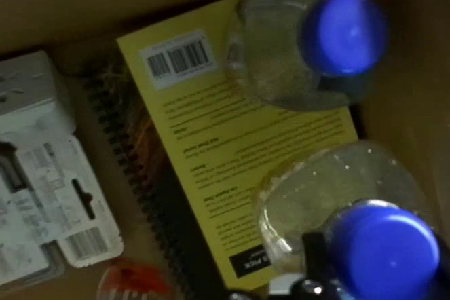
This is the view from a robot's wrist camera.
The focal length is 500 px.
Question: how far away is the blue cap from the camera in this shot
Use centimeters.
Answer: 14.7 cm

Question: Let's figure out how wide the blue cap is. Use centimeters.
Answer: 3.1 cm

